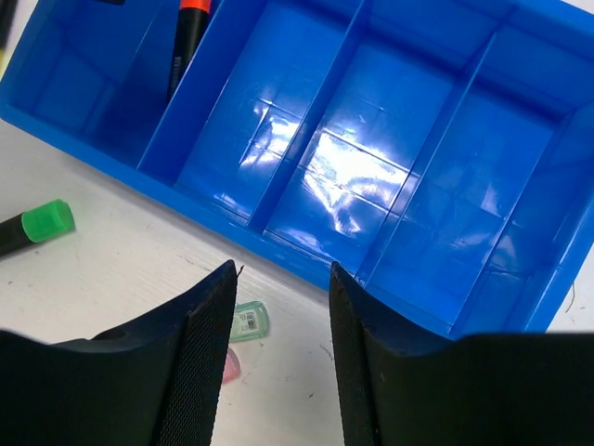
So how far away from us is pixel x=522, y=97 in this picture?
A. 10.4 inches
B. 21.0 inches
A
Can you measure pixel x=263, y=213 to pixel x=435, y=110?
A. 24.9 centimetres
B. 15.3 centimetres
B
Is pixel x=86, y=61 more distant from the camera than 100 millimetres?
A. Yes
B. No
A
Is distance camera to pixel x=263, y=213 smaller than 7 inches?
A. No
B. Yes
A
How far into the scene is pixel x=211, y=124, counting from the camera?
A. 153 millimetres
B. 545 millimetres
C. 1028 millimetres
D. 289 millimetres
D
